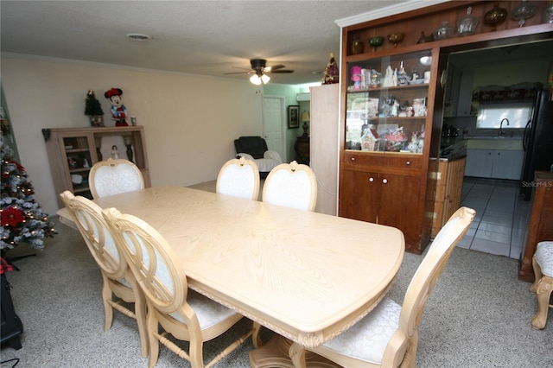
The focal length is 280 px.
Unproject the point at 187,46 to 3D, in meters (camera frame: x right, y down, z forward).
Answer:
(-1.09, -1.69, 3.39)

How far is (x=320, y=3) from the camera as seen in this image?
227cm

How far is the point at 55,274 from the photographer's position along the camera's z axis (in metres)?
2.54

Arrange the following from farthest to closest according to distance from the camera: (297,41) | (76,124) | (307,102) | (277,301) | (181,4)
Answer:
(307,102) > (76,124) > (297,41) > (181,4) > (277,301)

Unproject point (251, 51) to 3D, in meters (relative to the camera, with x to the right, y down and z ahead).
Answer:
(-0.34, -1.79, 3.74)

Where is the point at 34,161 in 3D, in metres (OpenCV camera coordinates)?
(-3.37, -0.31, 3.85)

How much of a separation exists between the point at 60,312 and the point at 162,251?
1.66 meters

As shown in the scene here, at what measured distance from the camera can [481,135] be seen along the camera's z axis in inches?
219

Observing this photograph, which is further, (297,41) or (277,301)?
(297,41)

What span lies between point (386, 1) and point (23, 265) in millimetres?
4119

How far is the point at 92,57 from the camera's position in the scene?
3.89 meters

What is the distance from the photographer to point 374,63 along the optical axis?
2.78 metres

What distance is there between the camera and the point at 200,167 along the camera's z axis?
19.5 feet

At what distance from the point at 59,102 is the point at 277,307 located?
4.66 m

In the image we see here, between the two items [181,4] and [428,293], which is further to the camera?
[181,4]

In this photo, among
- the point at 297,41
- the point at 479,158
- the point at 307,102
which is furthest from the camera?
the point at 307,102

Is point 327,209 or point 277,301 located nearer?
point 277,301

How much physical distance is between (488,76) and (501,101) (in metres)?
0.56

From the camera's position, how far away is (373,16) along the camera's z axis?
2549mm

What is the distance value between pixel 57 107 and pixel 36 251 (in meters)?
2.14

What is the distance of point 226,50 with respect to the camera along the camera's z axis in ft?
12.0

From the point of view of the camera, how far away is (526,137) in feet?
14.7

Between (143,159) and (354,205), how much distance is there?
357 cm
